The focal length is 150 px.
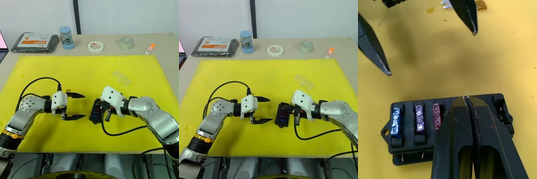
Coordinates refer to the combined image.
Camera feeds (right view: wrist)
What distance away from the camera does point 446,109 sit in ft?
0.399

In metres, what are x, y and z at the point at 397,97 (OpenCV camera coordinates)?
(-0.047, 0.008, 0.142)

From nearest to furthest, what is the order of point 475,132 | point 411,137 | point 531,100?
point 475,132 < point 411,137 < point 531,100

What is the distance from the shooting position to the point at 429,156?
116mm

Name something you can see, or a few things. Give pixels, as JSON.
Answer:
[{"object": "brown fuse", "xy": [481, 4]}]

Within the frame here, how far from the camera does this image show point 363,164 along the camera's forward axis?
119mm

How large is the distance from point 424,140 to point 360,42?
8.6 centimetres

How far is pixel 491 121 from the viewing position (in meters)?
0.068

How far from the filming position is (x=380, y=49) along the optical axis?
11.6cm

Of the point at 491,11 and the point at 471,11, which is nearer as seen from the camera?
the point at 471,11

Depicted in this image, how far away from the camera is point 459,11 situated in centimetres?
13.0

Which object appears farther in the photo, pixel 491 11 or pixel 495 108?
pixel 491 11

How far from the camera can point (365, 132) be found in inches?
5.06

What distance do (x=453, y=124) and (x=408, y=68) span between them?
0.108 m

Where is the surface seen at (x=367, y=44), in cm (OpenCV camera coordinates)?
(-5.8, -3.3, 10.9)

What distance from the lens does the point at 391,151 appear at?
0.351 feet

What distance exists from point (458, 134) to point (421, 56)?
4.78 inches

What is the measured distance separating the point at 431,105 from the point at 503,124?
0.202 ft
